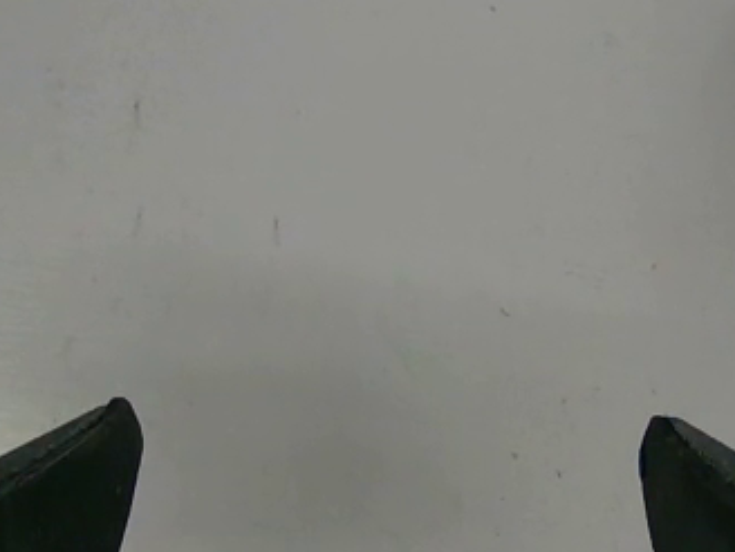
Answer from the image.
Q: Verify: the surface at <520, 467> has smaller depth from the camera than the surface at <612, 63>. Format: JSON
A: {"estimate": true}
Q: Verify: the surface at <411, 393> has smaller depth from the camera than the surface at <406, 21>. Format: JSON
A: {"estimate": true}
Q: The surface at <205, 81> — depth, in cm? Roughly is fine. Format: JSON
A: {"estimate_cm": 45}
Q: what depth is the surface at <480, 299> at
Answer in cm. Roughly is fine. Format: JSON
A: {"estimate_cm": 46}
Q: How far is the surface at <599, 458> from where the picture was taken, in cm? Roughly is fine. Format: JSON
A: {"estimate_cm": 45}
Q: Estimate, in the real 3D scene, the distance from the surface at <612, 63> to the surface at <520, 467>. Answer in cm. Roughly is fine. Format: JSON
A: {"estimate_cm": 27}
